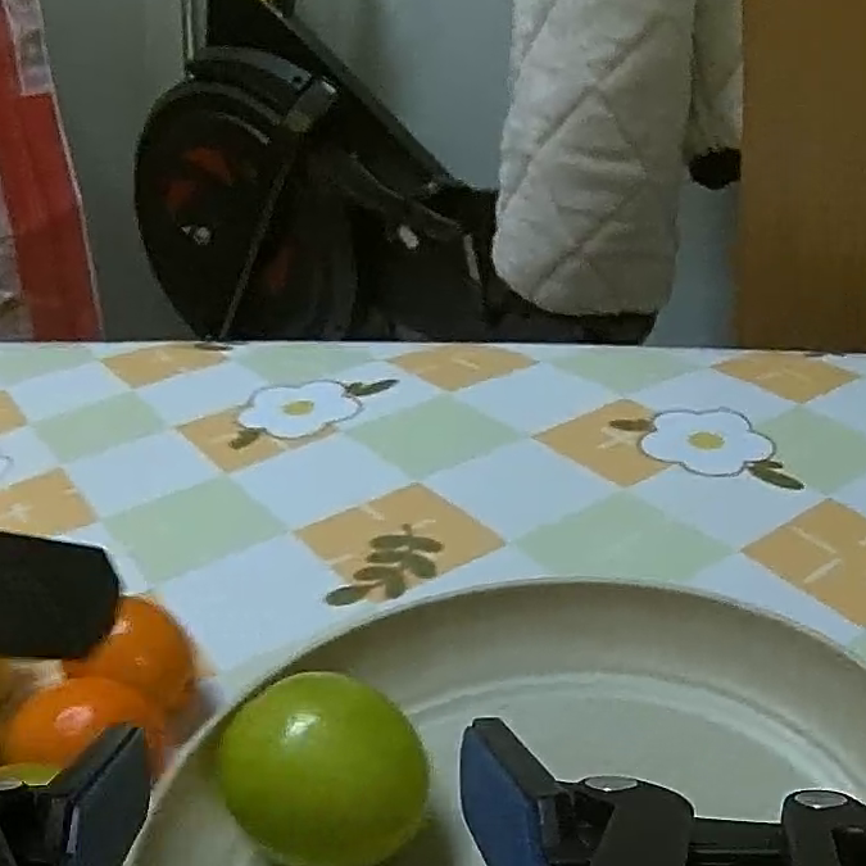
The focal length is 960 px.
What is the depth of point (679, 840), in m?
0.087
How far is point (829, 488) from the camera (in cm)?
33.0
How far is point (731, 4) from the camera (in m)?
0.622
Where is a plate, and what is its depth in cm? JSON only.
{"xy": [708, 698], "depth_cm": 23.8}
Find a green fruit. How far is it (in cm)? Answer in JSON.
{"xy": [323, 769], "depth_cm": 19.7}
